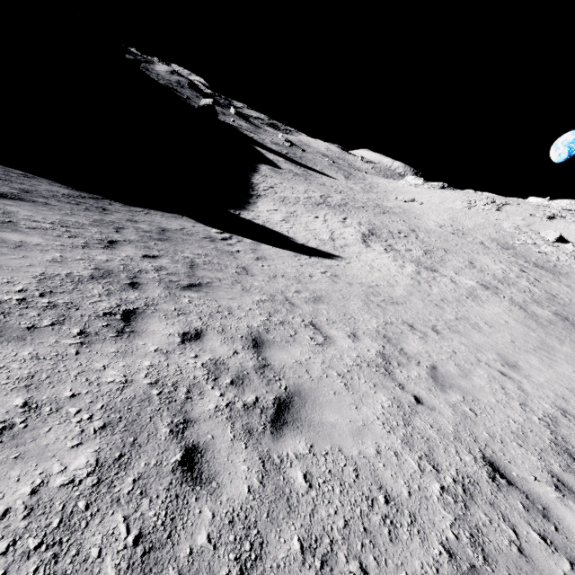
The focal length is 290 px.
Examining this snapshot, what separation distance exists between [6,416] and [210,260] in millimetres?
7777

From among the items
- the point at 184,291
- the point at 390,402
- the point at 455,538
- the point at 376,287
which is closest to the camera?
the point at 455,538

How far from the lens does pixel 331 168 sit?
69875 mm

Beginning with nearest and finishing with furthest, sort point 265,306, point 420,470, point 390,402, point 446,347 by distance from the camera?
point 420,470
point 390,402
point 265,306
point 446,347

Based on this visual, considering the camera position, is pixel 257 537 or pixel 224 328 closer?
pixel 257 537

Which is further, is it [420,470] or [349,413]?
[349,413]

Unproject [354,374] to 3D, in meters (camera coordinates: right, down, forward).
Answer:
(1.24, 1.60, 5.32)

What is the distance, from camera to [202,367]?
3.96 meters

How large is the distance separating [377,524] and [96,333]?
390 cm

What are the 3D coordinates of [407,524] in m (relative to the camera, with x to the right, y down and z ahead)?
(1.13, 2.23, 2.71)

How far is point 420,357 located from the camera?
7160 mm

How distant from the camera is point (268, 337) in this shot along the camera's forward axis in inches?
221

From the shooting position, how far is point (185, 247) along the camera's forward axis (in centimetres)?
1027

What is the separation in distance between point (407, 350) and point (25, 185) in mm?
12956

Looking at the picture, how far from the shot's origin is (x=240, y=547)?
6.78 ft

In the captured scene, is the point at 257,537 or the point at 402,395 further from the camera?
the point at 402,395

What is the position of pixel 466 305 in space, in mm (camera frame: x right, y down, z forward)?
(8903, 870, 14281)

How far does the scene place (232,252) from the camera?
12281 millimetres

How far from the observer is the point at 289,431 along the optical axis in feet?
11.0

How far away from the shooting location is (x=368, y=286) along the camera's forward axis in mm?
13414

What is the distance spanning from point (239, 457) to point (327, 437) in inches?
46.6

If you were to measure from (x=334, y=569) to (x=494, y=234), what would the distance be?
157 ft

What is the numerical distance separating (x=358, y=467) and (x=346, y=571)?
3.51 ft
